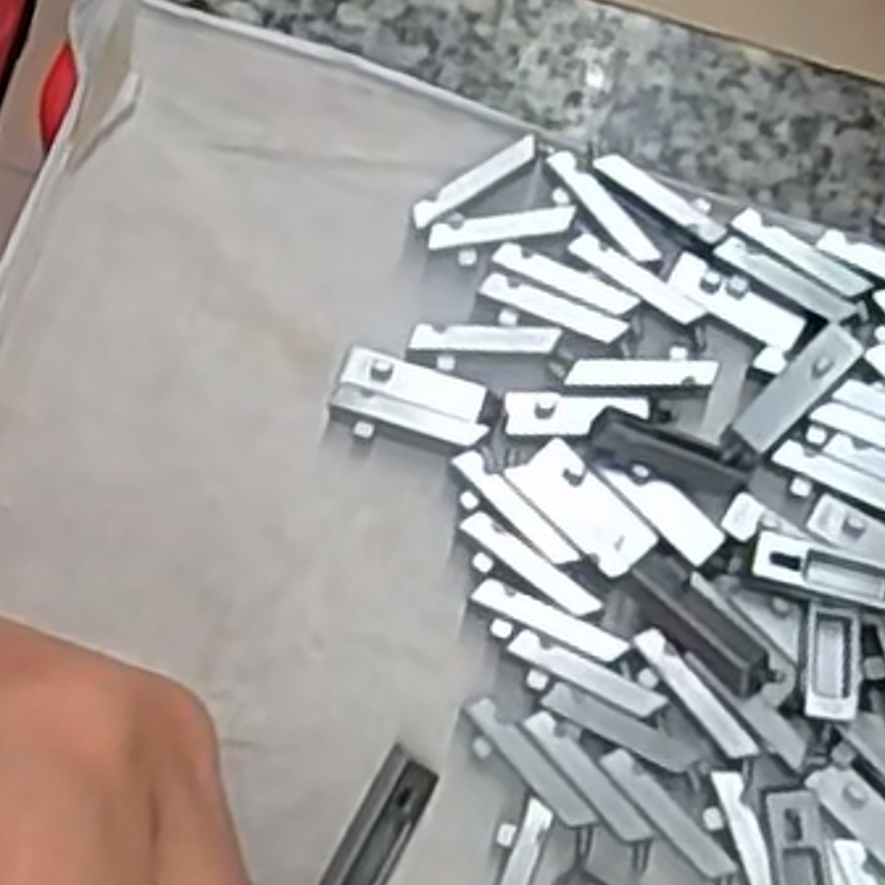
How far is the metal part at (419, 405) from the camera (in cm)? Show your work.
Edge pixels: (335, 381), (489, 429)
Physical size ~ 2.5 cm
Size in the image = sqrt((489 - 335)**2 + (429 - 381)**2) = 161 px
Focal length ~ 1580 px
Depth = focal length * physical size / size in the image = 1580 * 2.5 / 161 = 24.5 cm
